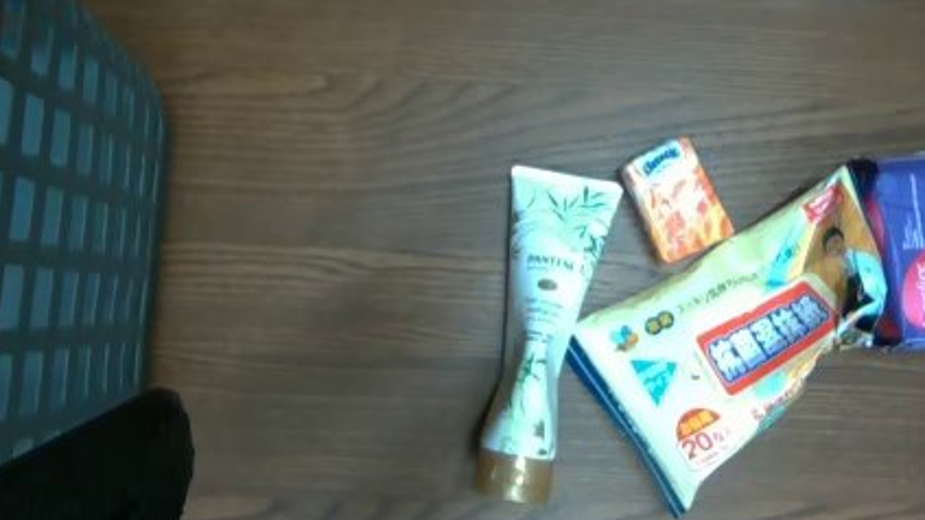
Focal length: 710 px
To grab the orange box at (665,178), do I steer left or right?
Right.

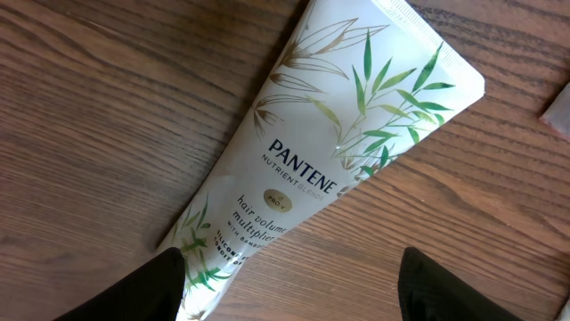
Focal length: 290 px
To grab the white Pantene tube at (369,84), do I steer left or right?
Right.

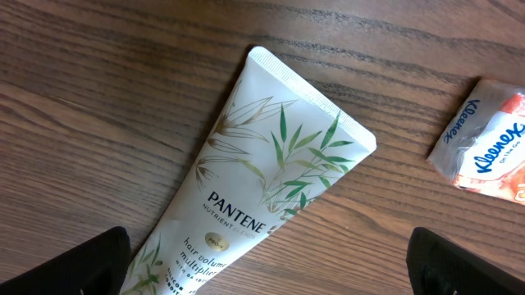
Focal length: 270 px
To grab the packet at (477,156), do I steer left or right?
Right.

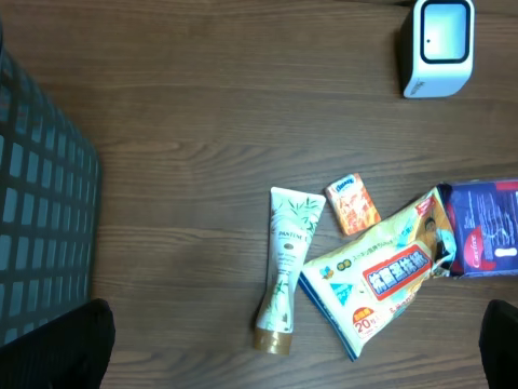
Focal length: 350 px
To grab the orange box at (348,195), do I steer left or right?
Right.

